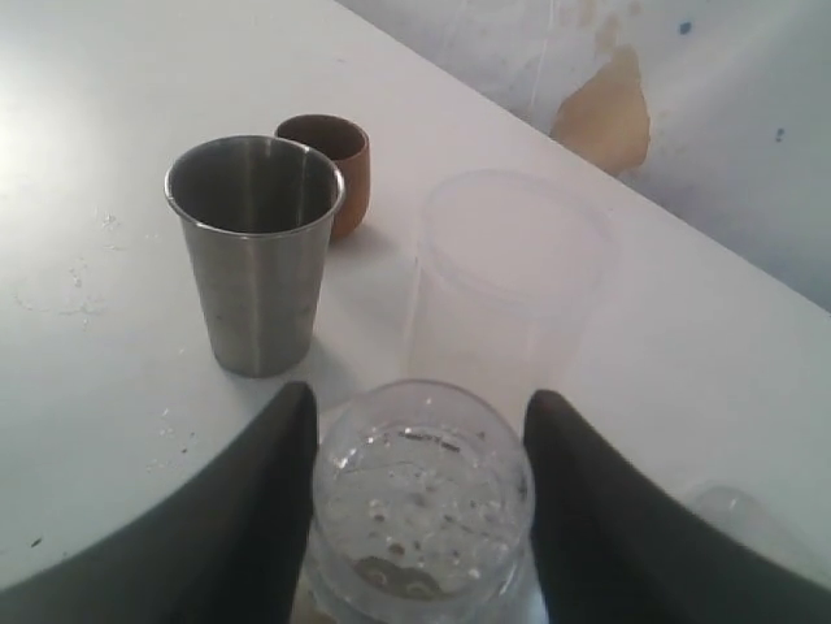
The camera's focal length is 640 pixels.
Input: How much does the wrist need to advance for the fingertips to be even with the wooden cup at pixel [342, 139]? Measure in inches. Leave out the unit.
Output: 14
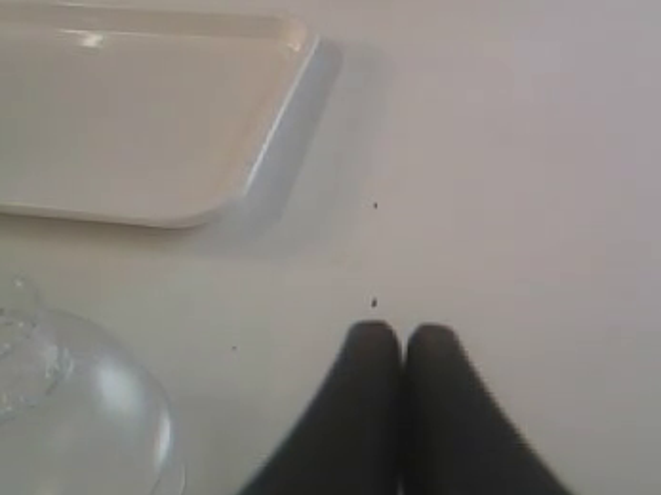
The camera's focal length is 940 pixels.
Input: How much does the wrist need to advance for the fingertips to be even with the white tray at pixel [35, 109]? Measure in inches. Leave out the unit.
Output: 13
